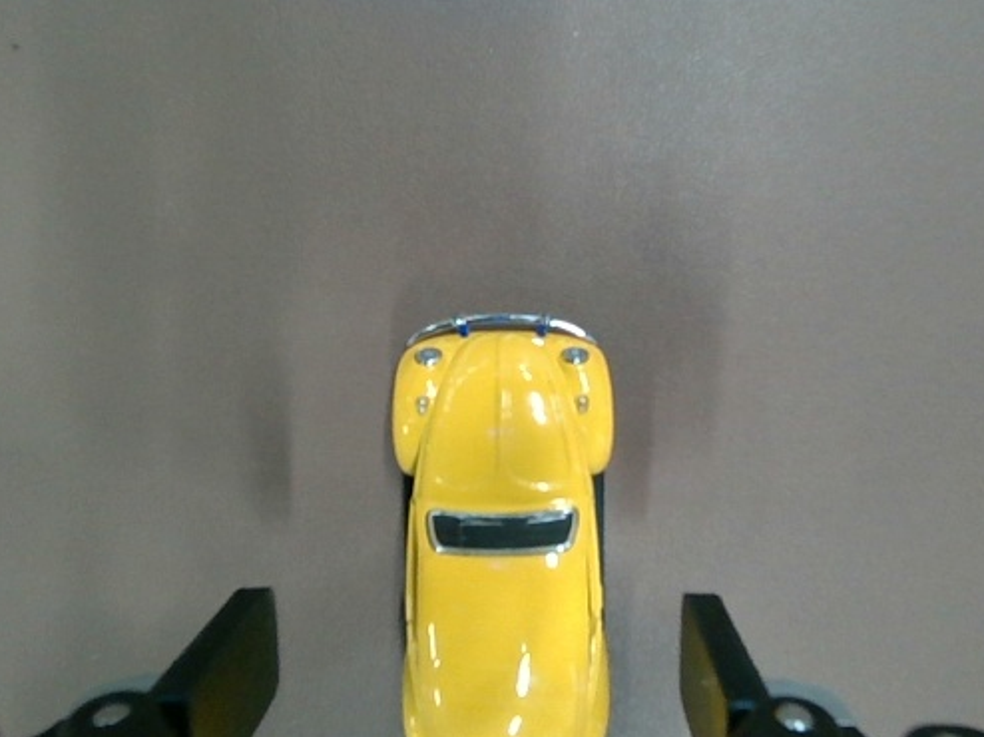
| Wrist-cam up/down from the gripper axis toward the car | Up |
